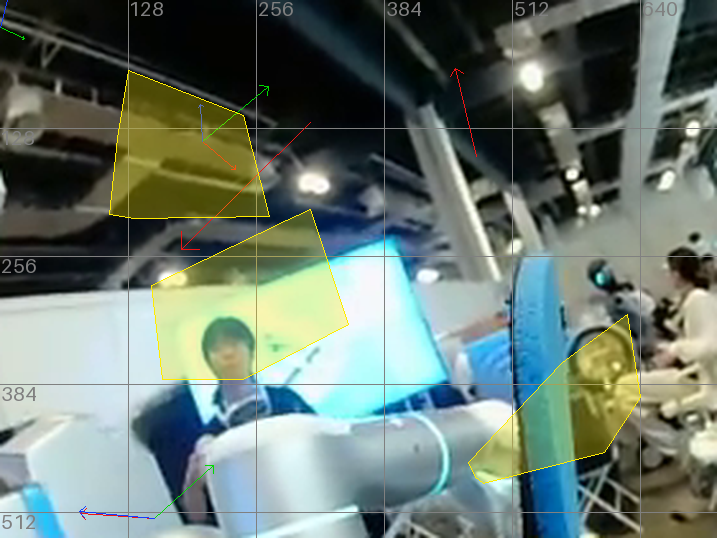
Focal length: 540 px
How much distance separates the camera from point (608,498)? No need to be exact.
9 ft

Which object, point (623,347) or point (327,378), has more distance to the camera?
point (623,347)

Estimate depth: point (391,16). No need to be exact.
16 ft

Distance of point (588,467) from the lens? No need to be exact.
8 ft

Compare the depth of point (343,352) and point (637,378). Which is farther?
point (637,378)

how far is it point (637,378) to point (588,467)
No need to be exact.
2 ft

